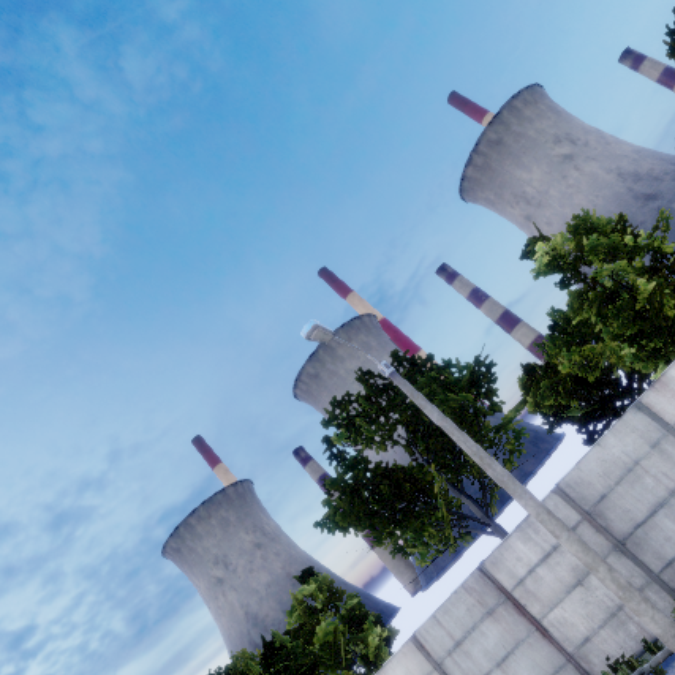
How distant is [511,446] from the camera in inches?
655

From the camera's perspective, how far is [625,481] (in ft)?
39.6

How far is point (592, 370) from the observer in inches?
655

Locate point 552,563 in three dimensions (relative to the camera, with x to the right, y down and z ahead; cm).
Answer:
(545, 563, 1266)

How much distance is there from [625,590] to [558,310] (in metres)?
9.60

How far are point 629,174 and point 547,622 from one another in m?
83.5

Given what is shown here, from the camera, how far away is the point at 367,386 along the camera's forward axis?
17.6m

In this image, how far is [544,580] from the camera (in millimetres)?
12729

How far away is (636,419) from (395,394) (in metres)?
7.10

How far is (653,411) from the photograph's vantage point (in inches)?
468

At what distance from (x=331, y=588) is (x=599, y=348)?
14.9m

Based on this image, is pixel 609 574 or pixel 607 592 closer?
pixel 609 574

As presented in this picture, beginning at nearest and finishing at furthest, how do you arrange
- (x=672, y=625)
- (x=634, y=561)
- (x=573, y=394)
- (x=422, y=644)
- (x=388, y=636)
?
(x=672, y=625), (x=634, y=561), (x=422, y=644), (x=573, y=394), (x=388, y=636)

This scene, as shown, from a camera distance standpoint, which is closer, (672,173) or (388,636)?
(388,636)

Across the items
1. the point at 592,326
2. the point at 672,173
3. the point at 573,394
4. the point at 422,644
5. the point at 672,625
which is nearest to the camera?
the point at 672,625

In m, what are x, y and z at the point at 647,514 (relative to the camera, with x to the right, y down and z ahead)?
(7.39, 4.16, 11.84)

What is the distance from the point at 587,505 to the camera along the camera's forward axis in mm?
12410

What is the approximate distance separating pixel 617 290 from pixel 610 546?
22.5 ft

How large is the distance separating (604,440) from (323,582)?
14000mm

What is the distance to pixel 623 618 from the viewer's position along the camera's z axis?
11.9m

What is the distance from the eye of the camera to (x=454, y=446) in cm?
1873

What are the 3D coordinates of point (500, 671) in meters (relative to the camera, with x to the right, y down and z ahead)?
(4.25, 8.52, 13.10)

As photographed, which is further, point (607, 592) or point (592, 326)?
point (592, 326)
